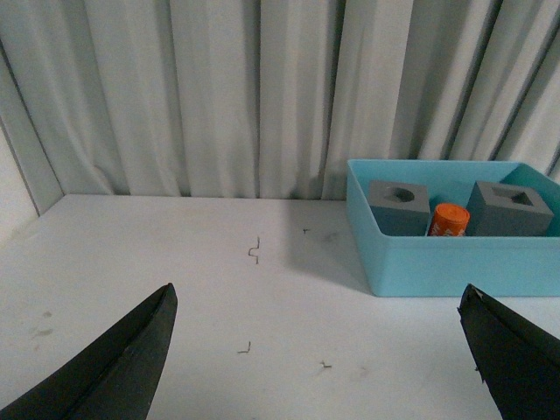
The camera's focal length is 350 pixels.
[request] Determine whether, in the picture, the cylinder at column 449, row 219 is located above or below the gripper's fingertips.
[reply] above
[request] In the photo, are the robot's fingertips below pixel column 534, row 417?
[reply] no
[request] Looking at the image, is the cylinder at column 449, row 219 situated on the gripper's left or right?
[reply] right
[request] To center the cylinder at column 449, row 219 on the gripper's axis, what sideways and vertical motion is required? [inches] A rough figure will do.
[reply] right: 9 inches, down: 7 inches
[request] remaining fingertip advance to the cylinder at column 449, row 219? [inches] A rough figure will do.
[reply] 13 inches
